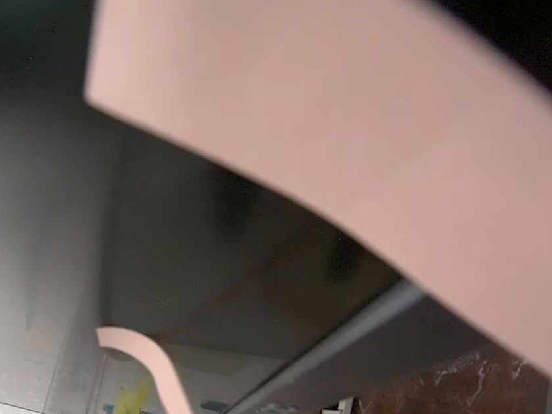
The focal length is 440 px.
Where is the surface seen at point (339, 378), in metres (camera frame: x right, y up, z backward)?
(0.011, -0.030, -0.080)

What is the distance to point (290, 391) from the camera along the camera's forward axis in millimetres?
94

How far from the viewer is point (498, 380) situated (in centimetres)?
30.6

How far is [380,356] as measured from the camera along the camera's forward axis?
6.7 centimetres

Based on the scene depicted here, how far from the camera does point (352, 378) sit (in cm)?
7.9

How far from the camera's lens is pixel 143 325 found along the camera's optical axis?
0.084 m

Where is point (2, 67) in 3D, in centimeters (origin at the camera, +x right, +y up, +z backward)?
(-2.3, 1.1, -3.7)

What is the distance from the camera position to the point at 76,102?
0.039m

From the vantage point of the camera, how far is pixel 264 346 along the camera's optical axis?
0.083 metres

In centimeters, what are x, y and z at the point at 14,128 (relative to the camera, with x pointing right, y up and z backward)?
(-2.5, 0.7, -4.2)

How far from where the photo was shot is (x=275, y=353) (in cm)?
8.6

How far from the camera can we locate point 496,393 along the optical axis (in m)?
0.303
